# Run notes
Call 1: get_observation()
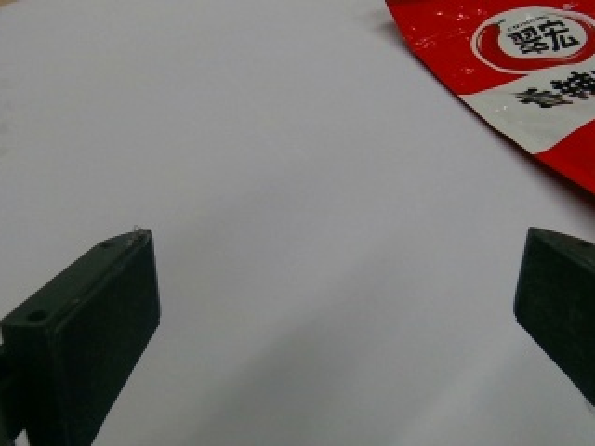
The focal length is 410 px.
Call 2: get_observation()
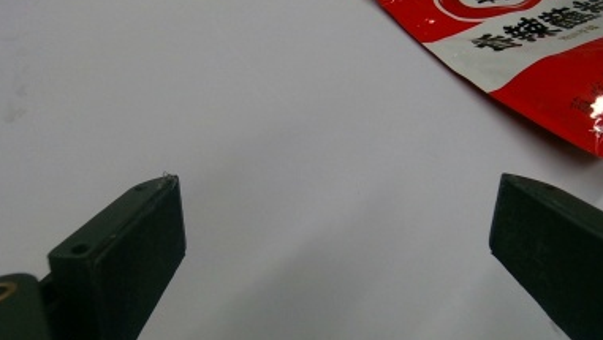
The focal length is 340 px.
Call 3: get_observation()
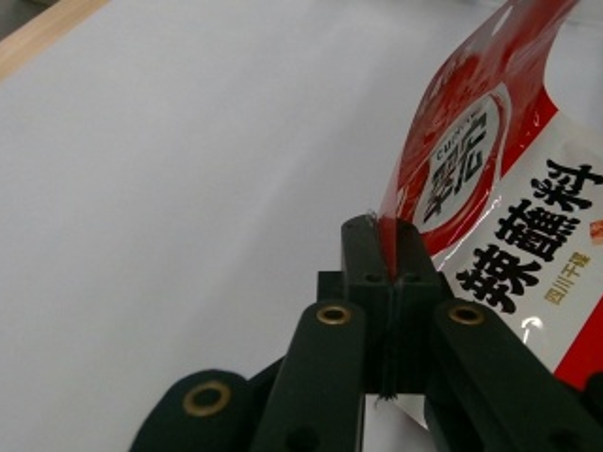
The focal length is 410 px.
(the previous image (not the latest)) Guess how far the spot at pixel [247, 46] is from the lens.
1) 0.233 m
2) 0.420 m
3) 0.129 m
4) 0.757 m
1
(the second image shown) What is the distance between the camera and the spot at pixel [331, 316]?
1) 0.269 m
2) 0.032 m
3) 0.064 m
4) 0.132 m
4
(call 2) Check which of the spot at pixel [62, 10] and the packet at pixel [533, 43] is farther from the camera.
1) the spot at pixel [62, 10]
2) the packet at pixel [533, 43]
1
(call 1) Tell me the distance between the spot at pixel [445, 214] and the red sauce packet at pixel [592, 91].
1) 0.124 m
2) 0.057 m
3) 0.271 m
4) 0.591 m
1
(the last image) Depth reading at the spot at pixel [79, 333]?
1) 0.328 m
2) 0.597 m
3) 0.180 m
3
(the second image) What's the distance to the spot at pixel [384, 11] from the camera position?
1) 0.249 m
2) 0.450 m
1
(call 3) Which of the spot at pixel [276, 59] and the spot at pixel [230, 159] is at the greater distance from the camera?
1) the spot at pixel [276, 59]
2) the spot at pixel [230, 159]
1
